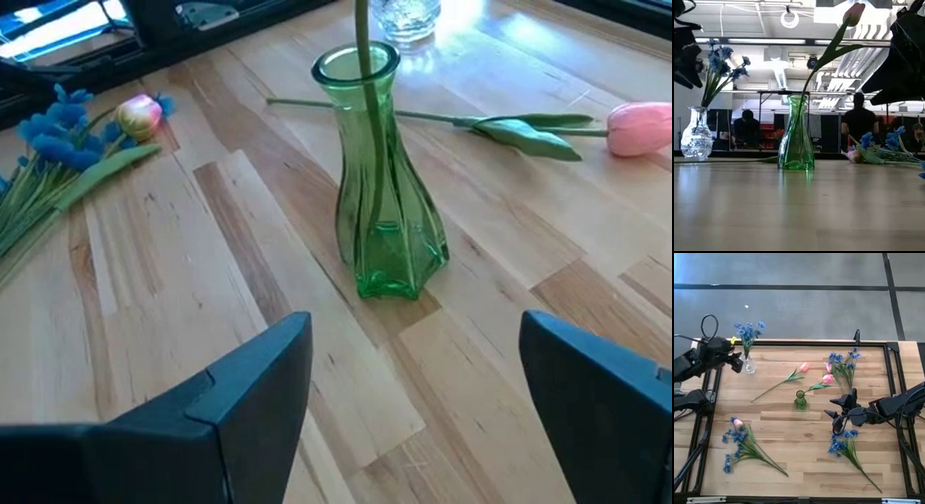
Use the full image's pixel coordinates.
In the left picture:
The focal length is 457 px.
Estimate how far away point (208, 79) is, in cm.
48.1
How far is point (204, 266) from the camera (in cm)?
30.1
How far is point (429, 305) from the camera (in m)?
0.255
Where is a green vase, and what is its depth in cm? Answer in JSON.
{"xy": [378, 182], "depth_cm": 21.8}
